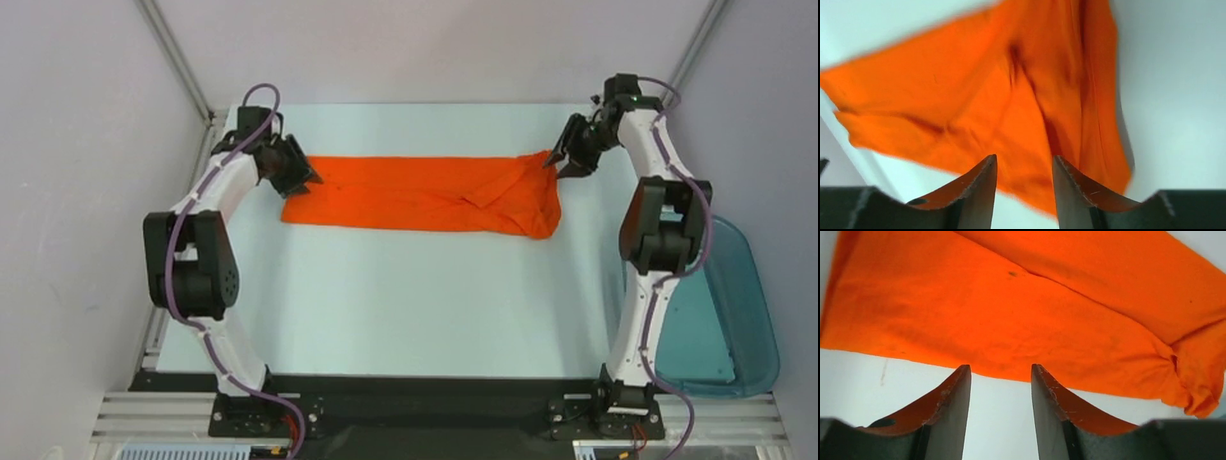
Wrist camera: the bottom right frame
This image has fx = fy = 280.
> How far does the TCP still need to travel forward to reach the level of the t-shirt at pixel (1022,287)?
10.1 cm forward.
